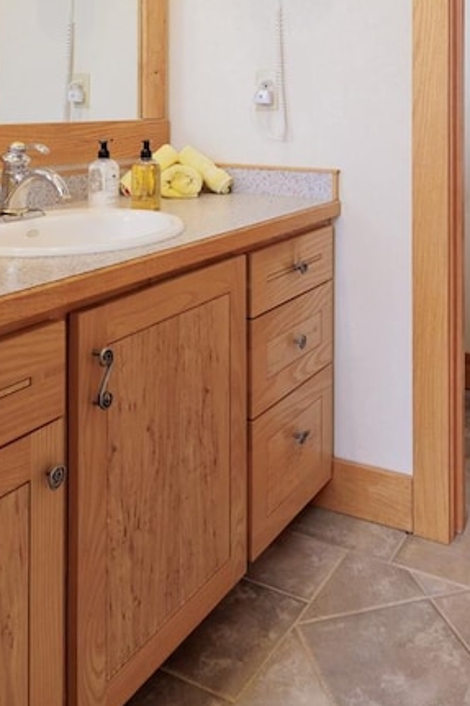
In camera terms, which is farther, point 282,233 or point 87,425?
point 282,233

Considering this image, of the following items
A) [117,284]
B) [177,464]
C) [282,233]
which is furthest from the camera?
[282,233]

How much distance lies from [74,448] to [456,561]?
1.12 meters

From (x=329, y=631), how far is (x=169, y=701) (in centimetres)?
36

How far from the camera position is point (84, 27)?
1797 mm

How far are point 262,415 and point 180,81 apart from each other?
1.05 m

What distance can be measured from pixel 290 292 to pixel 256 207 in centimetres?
22

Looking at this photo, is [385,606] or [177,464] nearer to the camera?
[177,464]

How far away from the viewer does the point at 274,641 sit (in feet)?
5.34

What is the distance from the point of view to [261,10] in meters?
1.86

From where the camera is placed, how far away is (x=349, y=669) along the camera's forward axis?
1.55 metres

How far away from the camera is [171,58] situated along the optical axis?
2058 mm

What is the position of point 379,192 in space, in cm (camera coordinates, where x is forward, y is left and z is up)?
(183, -38, 42)

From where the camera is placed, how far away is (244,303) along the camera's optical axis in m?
1.51

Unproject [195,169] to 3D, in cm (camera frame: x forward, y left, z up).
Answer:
(195, 11, 51)

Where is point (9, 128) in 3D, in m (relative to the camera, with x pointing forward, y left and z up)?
(1.64, 0.53, 0.53)

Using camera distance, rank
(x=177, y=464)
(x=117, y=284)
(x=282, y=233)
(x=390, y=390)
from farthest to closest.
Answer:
(x=390, y=390), (x=282, y=233), (x=177, y=464), (x=117, y=284)

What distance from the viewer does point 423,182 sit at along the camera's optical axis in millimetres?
1737

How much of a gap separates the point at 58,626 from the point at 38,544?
0.14 metres

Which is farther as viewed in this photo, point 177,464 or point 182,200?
point 182,200

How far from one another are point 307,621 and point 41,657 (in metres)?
0.70

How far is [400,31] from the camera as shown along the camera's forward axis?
1.68m

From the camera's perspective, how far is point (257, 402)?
5.30 feet
